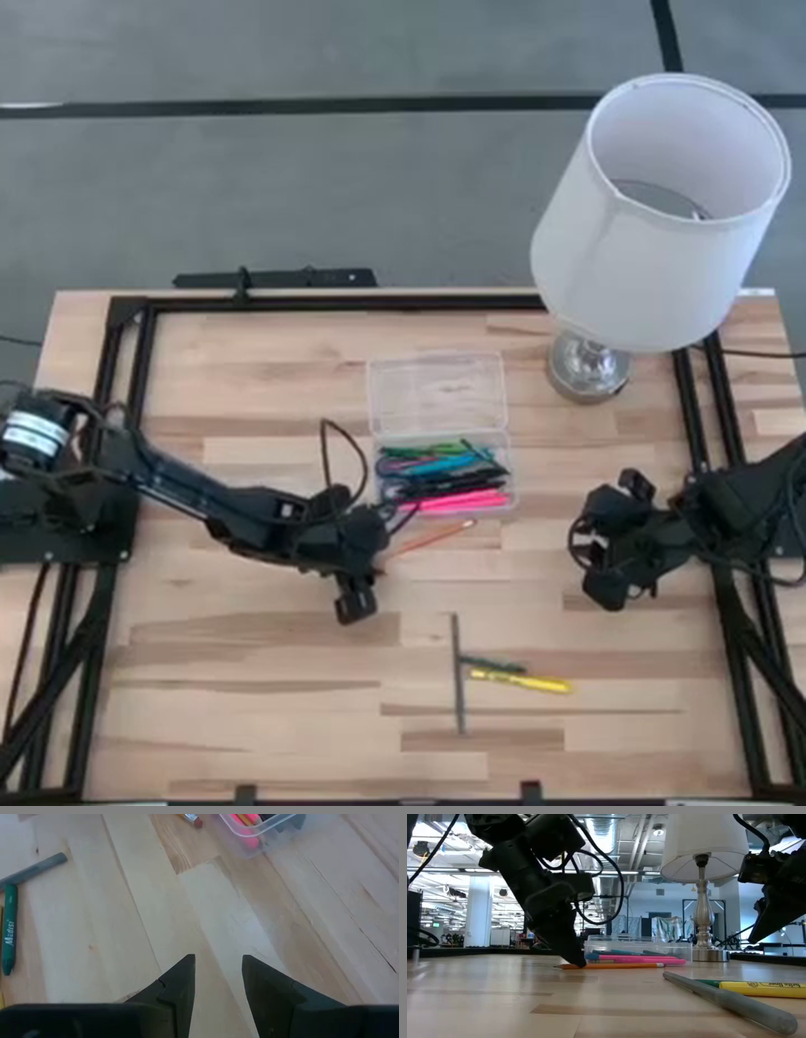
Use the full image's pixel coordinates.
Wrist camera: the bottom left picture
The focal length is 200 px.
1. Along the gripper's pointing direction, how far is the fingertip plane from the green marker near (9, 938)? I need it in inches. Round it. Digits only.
3
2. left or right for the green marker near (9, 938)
left
